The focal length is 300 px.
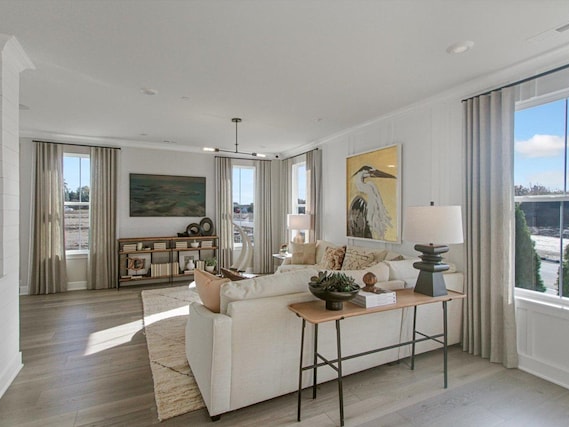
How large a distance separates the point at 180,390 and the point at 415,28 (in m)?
3.27

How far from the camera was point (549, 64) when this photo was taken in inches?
107

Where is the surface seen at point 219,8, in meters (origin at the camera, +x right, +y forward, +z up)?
(-0.43, 1.97, 1.34)

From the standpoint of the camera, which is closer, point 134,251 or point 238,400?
point 238,400

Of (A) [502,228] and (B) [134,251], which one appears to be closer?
(A) [502,228]

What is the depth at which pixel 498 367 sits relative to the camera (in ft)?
9.41

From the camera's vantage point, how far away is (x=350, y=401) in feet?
7.61

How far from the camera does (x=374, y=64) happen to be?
2.81m

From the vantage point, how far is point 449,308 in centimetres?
318

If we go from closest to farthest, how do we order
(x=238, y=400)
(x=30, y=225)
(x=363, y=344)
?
(x=238, y=400) → (x=363, y=344) → (x=30, y=225)

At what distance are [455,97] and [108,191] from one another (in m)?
5.58

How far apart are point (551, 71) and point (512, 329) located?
227 cm

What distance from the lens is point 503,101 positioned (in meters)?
2.92

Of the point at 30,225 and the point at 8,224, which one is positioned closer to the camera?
the point at 8,224

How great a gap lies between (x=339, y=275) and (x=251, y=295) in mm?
647

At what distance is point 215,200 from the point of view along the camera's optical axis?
6.51 meters

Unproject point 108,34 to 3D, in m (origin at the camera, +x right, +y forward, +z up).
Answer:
(-1.32, 2.23, 1.34)

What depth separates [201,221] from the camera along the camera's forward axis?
6.32 metres

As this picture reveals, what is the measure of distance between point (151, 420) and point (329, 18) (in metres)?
3.01

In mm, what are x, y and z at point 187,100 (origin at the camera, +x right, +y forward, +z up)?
(-1177, 3635, 1365)

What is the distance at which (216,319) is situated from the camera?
2004mm

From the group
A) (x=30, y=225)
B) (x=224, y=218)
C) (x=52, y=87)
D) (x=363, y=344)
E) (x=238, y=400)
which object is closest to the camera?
(x=238, y=400)

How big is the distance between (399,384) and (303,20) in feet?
9.54
